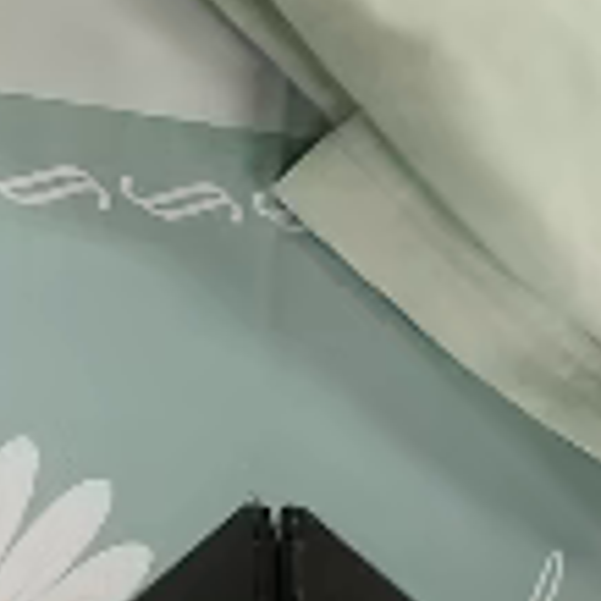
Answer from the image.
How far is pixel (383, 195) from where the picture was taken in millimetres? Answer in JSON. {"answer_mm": 342}
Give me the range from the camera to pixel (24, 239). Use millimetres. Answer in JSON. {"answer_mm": 293}
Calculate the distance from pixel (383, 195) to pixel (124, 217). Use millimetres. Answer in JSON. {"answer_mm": 72}
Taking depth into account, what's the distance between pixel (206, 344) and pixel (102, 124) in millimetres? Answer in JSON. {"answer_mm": 58}
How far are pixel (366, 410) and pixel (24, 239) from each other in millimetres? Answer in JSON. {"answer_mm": 102}
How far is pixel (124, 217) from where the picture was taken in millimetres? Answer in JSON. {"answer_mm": 305}
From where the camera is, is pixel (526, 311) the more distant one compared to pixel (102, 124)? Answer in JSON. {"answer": true}
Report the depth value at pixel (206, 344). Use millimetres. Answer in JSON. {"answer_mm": 318}
